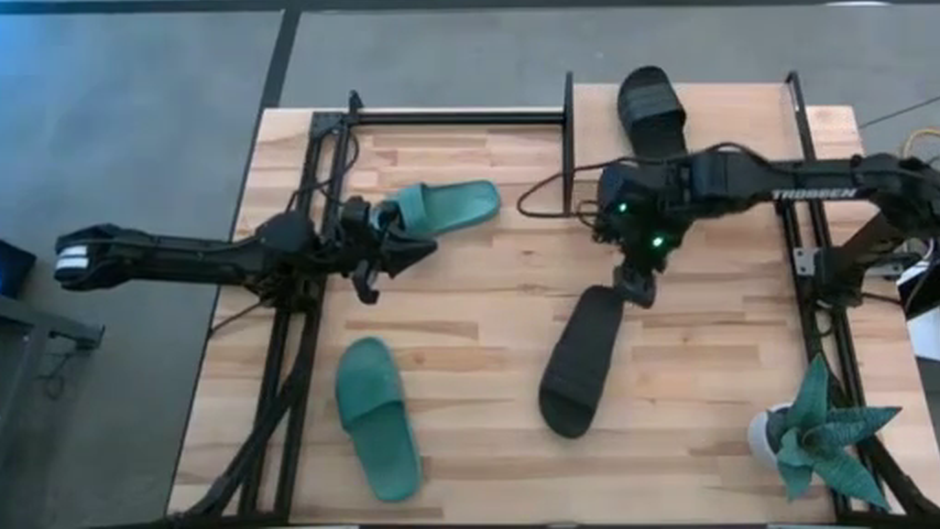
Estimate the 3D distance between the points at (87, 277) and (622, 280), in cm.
70.8
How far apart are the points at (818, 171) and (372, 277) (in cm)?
58.5
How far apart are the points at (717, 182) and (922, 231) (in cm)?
24.7
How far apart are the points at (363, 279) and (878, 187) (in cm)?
63.3
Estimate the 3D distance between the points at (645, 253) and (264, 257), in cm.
54.9
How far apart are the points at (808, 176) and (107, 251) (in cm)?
92.6
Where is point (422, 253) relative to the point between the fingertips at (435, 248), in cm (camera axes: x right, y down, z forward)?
-1.8, 0.8, -0.6
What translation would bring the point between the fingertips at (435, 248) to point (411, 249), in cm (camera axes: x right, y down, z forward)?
-3.2, 0.1, -1.4
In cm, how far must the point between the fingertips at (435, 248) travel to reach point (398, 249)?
5.4
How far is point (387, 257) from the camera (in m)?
0.835
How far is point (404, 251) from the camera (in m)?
0.848
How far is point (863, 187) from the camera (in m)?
0.639
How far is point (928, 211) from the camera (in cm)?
66.2
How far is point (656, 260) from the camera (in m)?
0.779
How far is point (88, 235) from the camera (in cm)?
80.5
